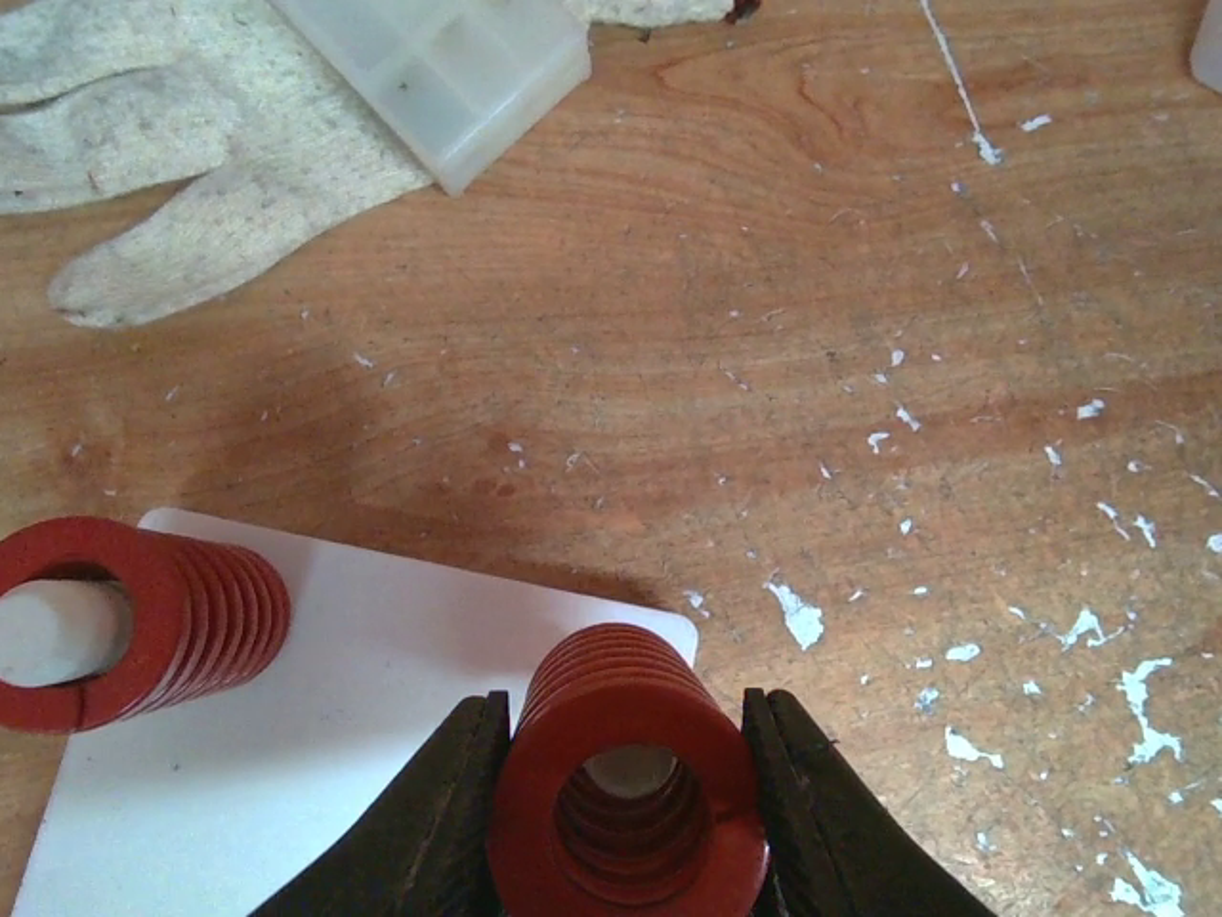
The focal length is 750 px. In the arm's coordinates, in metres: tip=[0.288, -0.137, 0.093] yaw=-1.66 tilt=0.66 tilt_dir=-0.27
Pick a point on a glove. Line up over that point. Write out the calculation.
Glove: pixel (134, 94)
Spot straight below the gripper: (629, 729)
Error right in the picture ~ -0.107 m
Error up in the picture ~ 0.134 m
Picture right, in the arm's axes = (cos(yaw), sin(yaw)) = (cos(-1.66), sin(-1.66)) = (-0.089, -0.996)
Picture up, in the arm's axes = (-sin(yaw), cos(yaw)) = (0.996, -0.089)
Move = error right * picture right + error up * picture up = -0.107 * (-0.089, -0.996) + 0.134 * (0.996, -0.089) = (0.143, 0.095) m
Target = tip + move = (0.288, -0.137) + (0.143, 0.095) = (0.431, -0.042) m
Distance to move = sqrt(0.143**2 + 0.095**2) = 0.172 m
Already lined up (within 0.02 m)? 0.172 >= 0.02, so no
